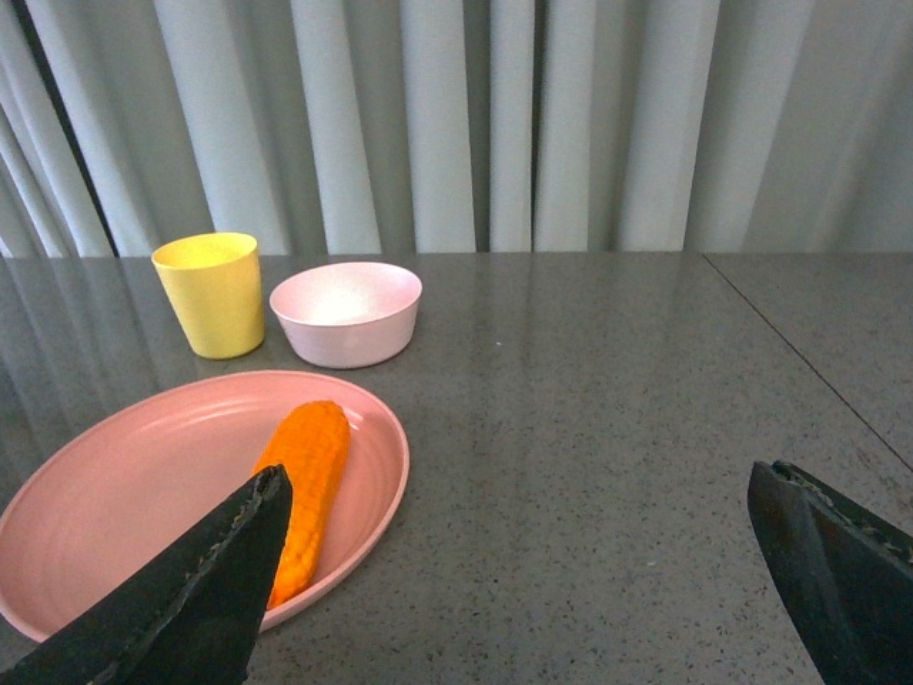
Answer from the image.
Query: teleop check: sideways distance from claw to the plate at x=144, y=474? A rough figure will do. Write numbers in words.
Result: left by one hundred ninety-one millimetres
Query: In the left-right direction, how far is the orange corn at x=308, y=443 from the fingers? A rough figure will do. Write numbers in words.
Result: left by eighty-eight millimetres
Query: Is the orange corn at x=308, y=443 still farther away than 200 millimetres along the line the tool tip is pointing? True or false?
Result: false
